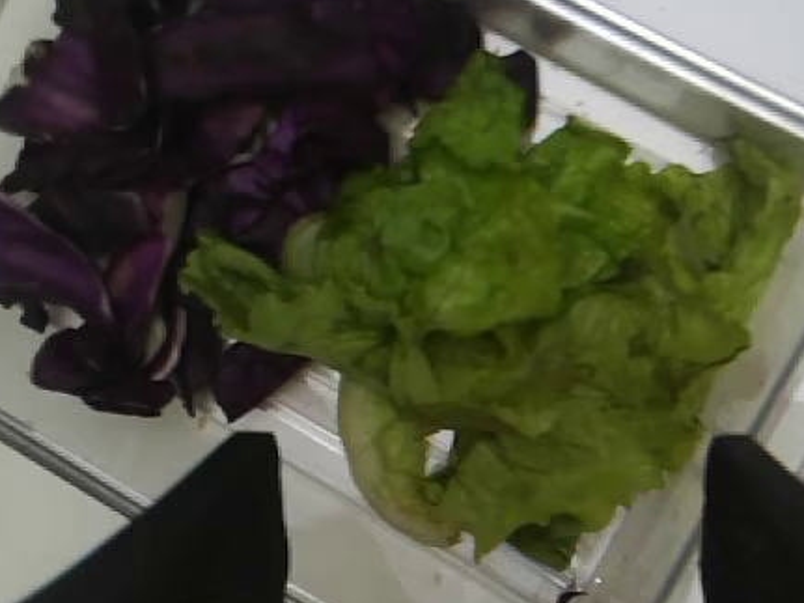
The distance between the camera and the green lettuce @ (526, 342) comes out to 19 cm.
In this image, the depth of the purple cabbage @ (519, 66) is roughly 21 cm.
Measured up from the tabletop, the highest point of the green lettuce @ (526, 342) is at 4 cm.
